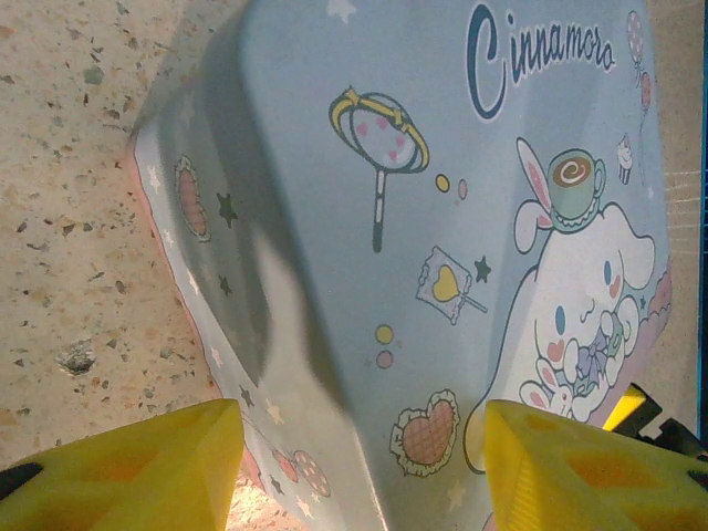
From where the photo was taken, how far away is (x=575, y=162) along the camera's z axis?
11.6 cm

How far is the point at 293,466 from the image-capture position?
101mm

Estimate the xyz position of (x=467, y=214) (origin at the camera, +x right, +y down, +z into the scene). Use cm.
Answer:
(2.3, -1.0, 8.5)

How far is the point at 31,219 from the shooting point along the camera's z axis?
0.10m

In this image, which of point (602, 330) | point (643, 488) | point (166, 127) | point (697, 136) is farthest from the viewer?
point (697, 136)

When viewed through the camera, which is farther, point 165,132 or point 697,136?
point 697,136

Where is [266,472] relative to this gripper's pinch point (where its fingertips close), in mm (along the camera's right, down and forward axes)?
(-26, 25, 29)

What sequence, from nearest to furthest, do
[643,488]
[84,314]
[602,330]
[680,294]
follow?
[643,488]
[84,314]
[602,330]
[680,294]

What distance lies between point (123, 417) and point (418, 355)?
8.6 centimetres

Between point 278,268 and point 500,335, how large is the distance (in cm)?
5.3

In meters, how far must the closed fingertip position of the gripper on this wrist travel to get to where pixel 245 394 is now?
0.03

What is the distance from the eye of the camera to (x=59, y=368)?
0.344 ft

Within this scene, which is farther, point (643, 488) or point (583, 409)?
point (583, 409)

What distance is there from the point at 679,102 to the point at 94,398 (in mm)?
592

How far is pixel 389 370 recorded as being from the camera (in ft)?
0.24

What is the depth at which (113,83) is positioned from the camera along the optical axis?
0.367 ft

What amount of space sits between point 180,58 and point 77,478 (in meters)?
0.11

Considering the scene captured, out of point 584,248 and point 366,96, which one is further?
point 584,248

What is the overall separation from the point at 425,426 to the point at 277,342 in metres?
0.03

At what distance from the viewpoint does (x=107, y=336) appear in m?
0.11

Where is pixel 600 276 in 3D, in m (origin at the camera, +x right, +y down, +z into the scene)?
(0.075, 0.003, 0.130)

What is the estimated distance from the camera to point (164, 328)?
0.12 metres

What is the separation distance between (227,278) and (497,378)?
2.44 inches

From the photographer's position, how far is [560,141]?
0.11 m

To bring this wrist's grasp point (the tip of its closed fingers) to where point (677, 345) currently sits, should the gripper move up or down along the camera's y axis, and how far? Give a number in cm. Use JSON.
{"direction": "down", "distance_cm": 5.5}

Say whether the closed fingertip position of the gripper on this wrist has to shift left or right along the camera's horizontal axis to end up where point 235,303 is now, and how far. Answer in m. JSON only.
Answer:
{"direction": "left", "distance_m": 0.026}

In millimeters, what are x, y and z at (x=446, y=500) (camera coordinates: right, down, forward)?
(18, 47, 85)
